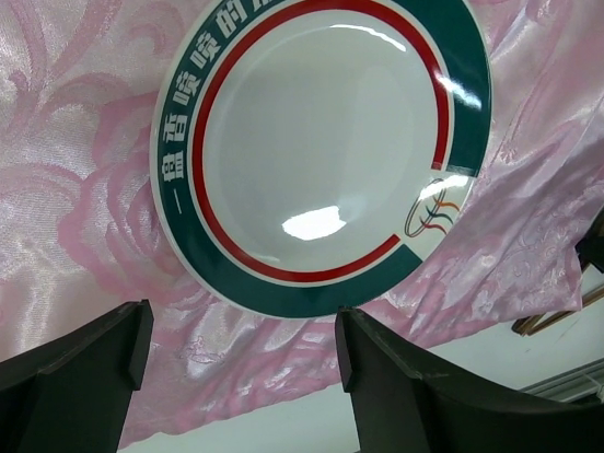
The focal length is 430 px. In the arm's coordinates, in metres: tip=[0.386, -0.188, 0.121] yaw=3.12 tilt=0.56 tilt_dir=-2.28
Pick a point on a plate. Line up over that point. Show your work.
Plate: pixel (320, 134)
Spot straight below the gripper: (184, 227)
Offset right in the picture ≈ 0.079 m
Offset up in the picture ≈ 0.043 m
Picture right, in the arm's axes = (cos(yaw), sin(yaw)) = (cos(3.12), sin(3.12)) = (-1.000, 0.022)
Picture up, in the arm's axes = (-sin(yaw), cos(yaw)) = (-0.022, -1.000)
Move = offset right × picture right + offset up × picture up = 0.079 × (-1.000, 0.022) + 0.043 × (-0.022, -1.000) = (-0.080, -0.041) m
Goal = tip + move = (0.386, -0.188) + (-0.080, -0.041) = (0.306, -0.229) m
Distance to move = √((-0.080)² + (-0.041)²) = 0.090 m
Lined up before the move (within 0.02 m)? 0.090 ≥ 0.02, so no
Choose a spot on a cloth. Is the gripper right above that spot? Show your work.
Cloth: pixel (35, 234)
Spot straight below the gripper: (184, 227)
Offset right in the picture ≈ -0.071 m
Offset up in the picture ≈ 0.002 m
Picture right, in the arm's axes = (cos(yaw), sin(yaw)) = (cos(3.12), sin(3.12)) = (-1.000, 0.022)
Picture up, in the arm's axes = (-sin(yaw), cos(yaw)) = (-0.022, -1.000)
Move = offset right × picture right + offset up × picture up = -0.071 × (-1.000, 0.022) + 0.002 × (-0.022, -1.000) = (0.071, -0.004) m
Goal = tip + move = (0.386, -0.188) + (0.071, -0.004) = (0.457, -0.192) m
Distance to move = √(0.071² + (-0.004)²) = 0.071 m
Lined up (within 0.02 m)? 0.071 ≥ 0.02, so no
